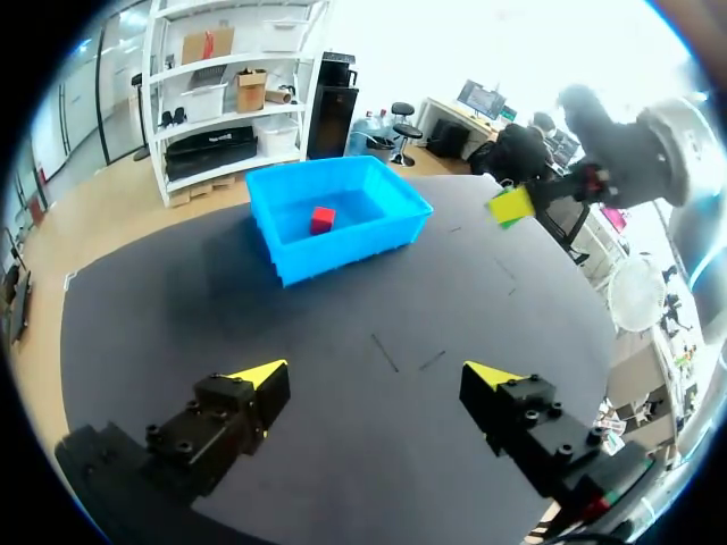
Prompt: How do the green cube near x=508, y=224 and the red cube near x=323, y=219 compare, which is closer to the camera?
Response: the green cube

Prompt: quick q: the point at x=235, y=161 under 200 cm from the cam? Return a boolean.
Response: true

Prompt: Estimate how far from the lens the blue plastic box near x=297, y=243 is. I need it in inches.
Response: 9.0 in

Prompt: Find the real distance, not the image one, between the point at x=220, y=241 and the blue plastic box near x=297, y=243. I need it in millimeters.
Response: 158 mm

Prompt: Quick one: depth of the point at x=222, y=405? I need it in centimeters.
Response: 6.1 cm

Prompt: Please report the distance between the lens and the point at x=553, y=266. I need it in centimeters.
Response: 49.2 cm

